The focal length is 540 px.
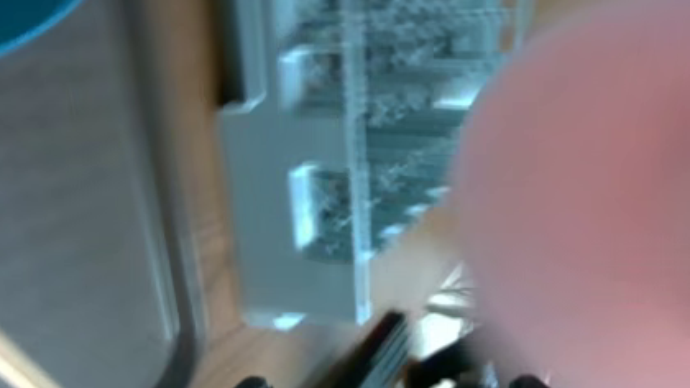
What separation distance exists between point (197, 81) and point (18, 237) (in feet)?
0.456

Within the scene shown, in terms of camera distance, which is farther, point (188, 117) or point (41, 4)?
point (188, 117)

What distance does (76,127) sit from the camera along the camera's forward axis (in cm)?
27.2

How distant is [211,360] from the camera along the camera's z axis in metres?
0.381

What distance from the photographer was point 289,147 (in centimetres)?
33.6

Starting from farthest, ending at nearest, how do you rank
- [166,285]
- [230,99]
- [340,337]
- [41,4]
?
[340,337], [230,99], [166,285], [41,4]

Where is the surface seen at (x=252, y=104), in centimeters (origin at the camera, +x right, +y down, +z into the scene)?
(-5.7, -5.5, 33.9)

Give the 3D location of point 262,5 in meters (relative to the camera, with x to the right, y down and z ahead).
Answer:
(-0.047, -0.108, 0.314)

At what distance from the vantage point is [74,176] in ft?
0.902

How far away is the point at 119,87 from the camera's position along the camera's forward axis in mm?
292

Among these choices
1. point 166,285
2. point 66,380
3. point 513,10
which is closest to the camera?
point 66,380

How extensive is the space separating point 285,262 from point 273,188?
5.3cm

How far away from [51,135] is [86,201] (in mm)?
37

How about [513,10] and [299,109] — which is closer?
[299,109]

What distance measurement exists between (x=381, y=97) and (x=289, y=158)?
0.732 feet

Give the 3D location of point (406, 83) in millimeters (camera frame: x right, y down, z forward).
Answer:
(68, -120, 580)

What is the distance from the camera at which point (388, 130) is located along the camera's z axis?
0.541 meters

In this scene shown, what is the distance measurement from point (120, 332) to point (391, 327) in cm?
38.8

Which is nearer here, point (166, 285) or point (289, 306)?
point (166, 285)

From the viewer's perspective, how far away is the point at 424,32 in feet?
1.987

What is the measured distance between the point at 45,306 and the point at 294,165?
15.4cm

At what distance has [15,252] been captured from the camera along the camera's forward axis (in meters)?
0.253

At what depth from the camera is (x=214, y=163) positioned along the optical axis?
365 millimetres
